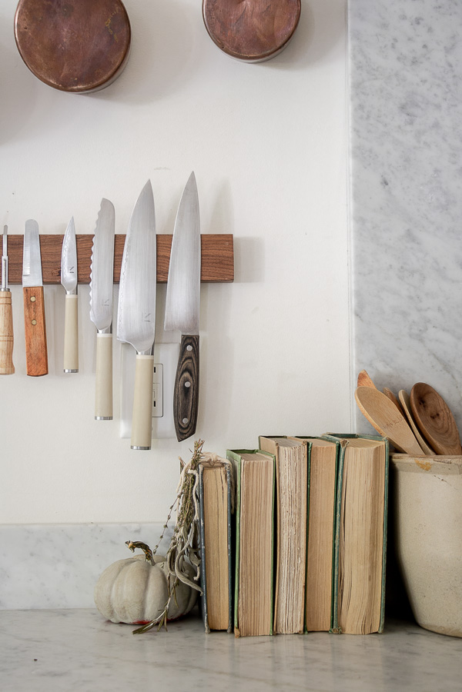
The physical width of the outlet cover plate near (165, 388) comes out to 6.4 cm.
The distance between the lens and the wooden spoon near (412, 422) is 84.4 cm.
From one end to the other, the outlet cover plate near (165, 388) is roughly 11.6 cm.
At full length, the chef's knife near (185, 308) measures close to 31.3 cm.
The direct distance between the outlet cover plate near (165, 388) and the wooden spoon near (412, 422) works out to 29.7 cm.
Of the chef's knife near (185, 308) and the vintage book near (289, 530), the camera is closer to the vintage book.
